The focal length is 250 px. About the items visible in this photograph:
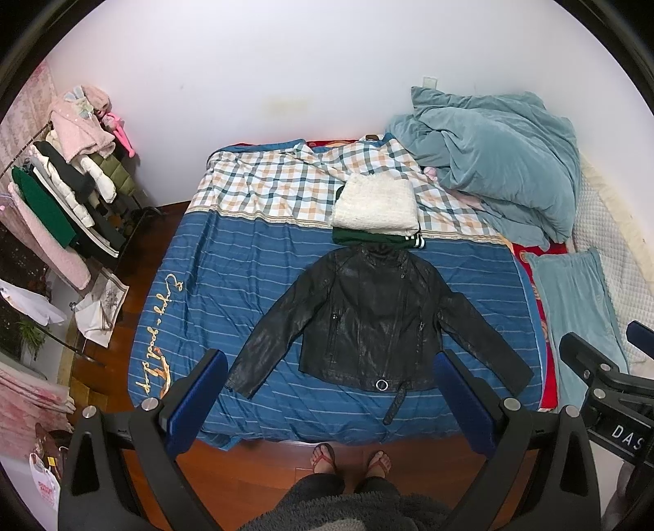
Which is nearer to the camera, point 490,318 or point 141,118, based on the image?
point 490,318

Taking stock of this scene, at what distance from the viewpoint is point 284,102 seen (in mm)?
1159

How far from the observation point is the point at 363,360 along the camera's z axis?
67.8cm

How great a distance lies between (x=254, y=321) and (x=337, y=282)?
11.85 inches

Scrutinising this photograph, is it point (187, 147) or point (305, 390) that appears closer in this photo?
point (305, 390)

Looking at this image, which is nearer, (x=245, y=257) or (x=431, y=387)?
(x=431, y=387)

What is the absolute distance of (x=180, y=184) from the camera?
1.63m

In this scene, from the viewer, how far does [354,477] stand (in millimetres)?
819

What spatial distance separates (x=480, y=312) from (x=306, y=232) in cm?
71.1

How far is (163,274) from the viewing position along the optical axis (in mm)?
872

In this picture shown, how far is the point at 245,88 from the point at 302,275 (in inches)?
44.55

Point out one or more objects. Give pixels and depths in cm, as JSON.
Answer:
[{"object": "blue striped bedspread", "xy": [245, 286], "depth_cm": 84.7}, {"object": "black leather jacket", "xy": [368, 323], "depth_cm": 74.0}]

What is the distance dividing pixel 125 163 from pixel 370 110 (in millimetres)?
1889

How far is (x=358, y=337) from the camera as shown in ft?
2.35

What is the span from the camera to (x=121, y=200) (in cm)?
157.5

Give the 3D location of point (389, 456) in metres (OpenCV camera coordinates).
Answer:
(0.278, 0.799, 0.859)

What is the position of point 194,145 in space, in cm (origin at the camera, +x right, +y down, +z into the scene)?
(-88.8, -86.7, 135.6)

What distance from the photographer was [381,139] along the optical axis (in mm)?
1197
